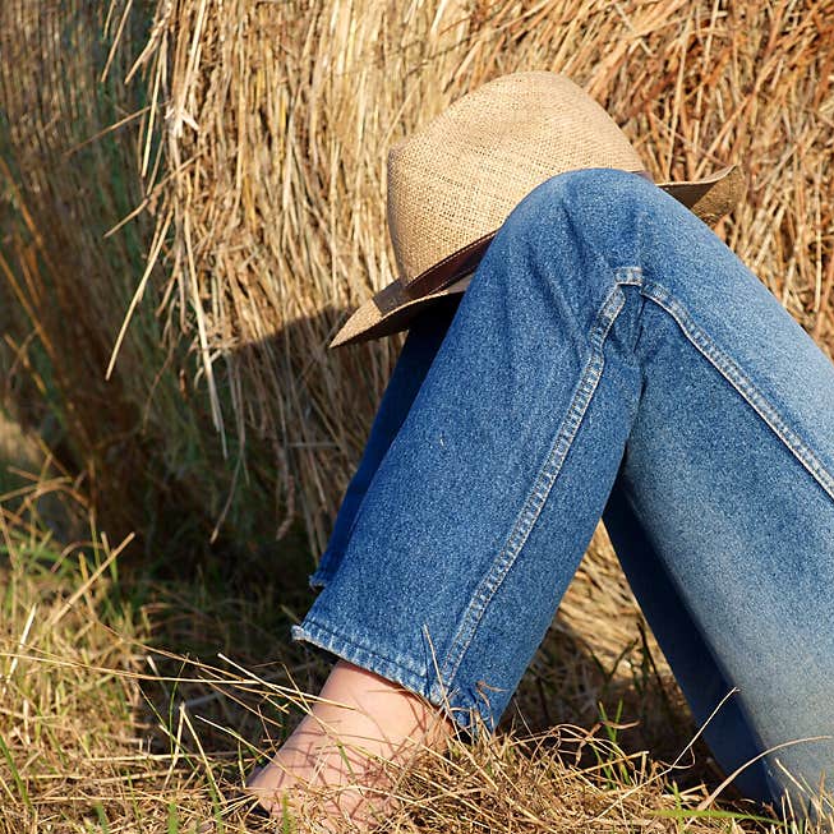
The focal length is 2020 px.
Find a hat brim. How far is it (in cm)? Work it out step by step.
Pixel: (404, 310)
Edge pixels: (331, 345), (741, 180)
Size in pixels = sqrt((741 - 331)^2 + (345 - 180)^2) = 442 px
True size ≈ 36.0 cm
Depth = focal length * true size / size in pixels = 2020 * 36.0 / 442 = 164.5 cm
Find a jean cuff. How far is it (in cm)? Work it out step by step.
Pixel: (401, 677)
Edge pixels: (294, 626), (491, 726)
Size in pixels = sqrt((491 - 294)^2 + (726 - 626)^2) = 221 px
True size ≈ 14.9 cm
Depth = focal length * true size / size in pixels = 2020 * 14.9 / 221 = 136.2 cm
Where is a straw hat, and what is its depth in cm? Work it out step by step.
Pixel: (493, 183)
Edge pixels: (332, 340), (612, 121)
Size in pixels = sqrt((612 - 332)^2 + (340 - 121)^2) = 355 px
True size ≈ 28.1 cm
Depth = focal length * true size / size in pixels = 2020 * 28.1 / 355 = 159.9 cm
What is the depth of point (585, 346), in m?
1.37
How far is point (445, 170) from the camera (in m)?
1.58
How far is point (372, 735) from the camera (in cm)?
139.4
